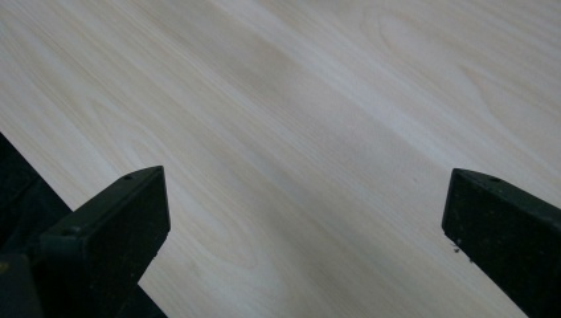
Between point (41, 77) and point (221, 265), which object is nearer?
point (221, 265)

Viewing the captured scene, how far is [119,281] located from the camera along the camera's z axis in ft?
0.219

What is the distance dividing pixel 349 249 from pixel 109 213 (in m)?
0.147

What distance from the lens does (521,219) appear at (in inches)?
2.64

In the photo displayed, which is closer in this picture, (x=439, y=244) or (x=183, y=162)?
(x=439, y=244)

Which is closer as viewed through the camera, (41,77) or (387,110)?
(387,110)

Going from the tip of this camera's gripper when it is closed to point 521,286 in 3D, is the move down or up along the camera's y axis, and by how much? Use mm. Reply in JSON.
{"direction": "down", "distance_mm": 22}

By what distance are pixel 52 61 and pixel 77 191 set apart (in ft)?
0.373

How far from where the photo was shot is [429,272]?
0.172 m

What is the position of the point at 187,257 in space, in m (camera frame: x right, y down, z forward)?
(-0.060, 0.063, 0.185)

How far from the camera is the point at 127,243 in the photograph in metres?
0.070

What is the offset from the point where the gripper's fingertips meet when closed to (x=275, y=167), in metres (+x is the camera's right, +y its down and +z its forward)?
(-0.011, -0.003, 0.083)

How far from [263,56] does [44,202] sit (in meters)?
0.190

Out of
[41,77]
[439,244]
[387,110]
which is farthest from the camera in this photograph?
[41,77]

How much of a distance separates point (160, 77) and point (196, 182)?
0.289ft

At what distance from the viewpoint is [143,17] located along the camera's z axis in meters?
0.233

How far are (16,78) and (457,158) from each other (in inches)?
13.28

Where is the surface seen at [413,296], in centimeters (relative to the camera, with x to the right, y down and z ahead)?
(8.0, 8.1, 17.0)

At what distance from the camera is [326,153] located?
0.195m

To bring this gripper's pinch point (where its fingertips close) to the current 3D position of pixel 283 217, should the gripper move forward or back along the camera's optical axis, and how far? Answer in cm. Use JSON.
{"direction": "forward", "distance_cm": 7.4}

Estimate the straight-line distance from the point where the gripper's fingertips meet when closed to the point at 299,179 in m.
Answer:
0.080

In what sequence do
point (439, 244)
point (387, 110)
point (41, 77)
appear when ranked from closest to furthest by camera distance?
point (439, 244) < point (387, 110) < point (41, 77)

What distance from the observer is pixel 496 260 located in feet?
0.240

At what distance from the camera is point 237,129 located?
204 millimetres

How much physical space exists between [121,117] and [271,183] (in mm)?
125

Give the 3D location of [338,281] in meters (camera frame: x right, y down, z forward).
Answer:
(0.036, 0.074, 0.175)

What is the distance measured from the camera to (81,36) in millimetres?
234
